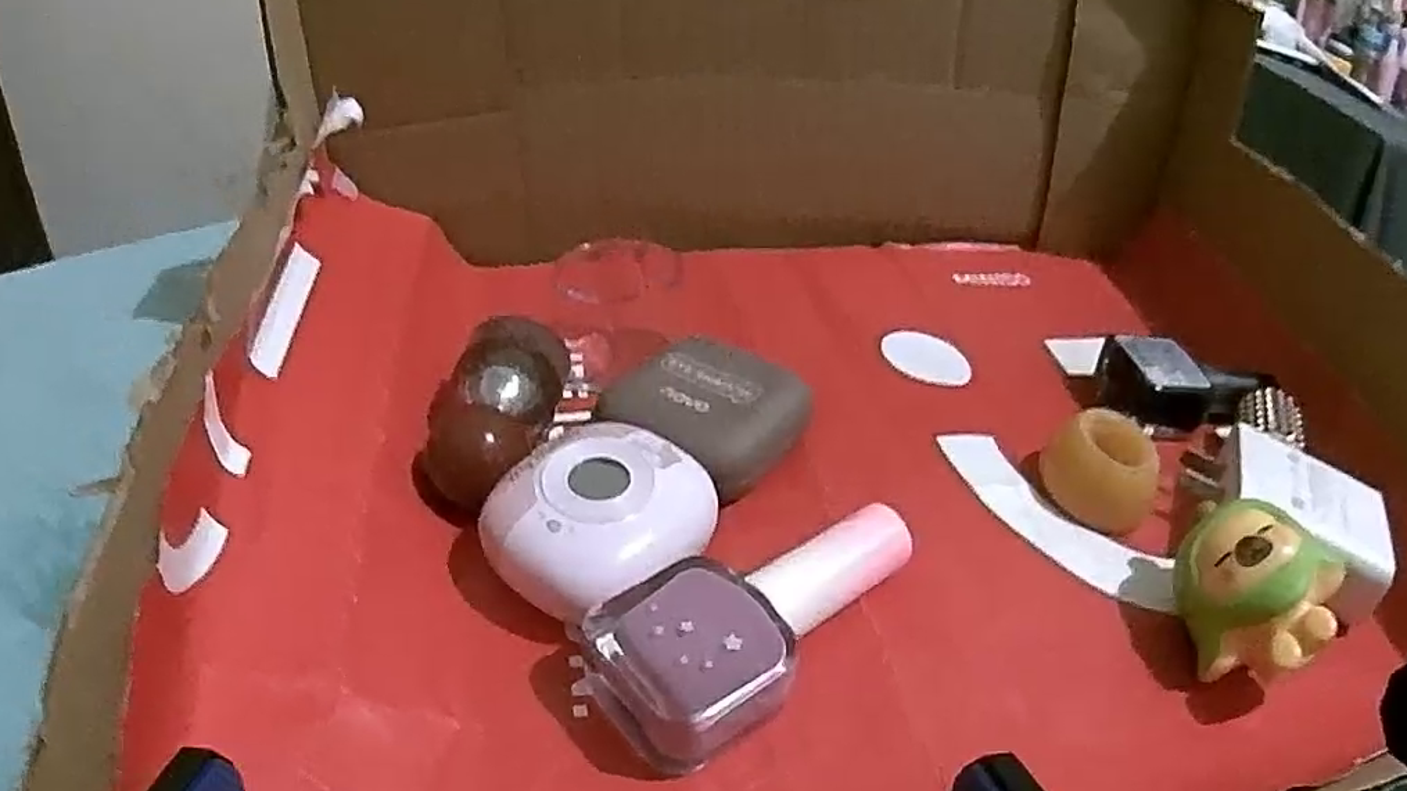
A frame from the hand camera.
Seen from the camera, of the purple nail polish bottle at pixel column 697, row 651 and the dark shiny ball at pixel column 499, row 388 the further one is the dark shiny ball.
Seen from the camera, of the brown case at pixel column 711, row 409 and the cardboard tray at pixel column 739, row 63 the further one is the cardboard tray.
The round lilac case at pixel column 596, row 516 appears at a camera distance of 18 cm.
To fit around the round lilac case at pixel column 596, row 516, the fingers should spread 5 cm.
